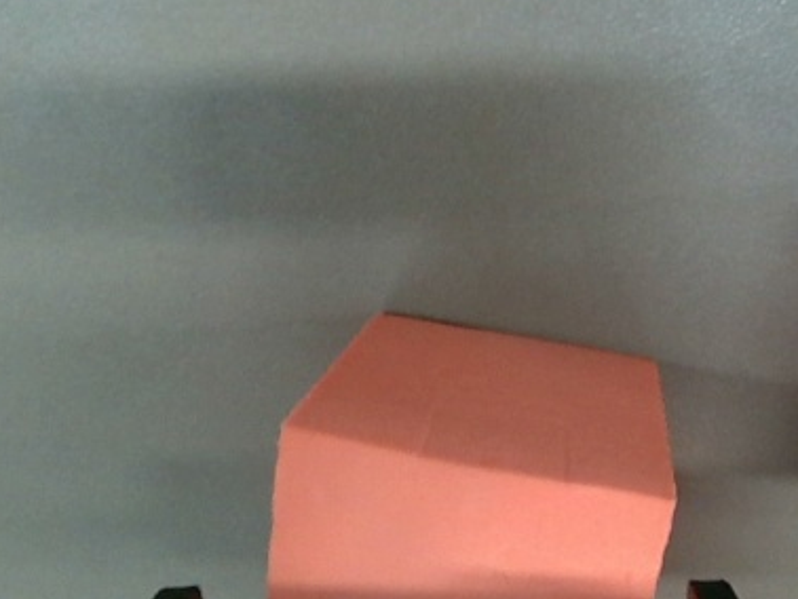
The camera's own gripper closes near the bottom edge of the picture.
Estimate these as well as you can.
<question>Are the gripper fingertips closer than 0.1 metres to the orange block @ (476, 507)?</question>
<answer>Yep.</answer>
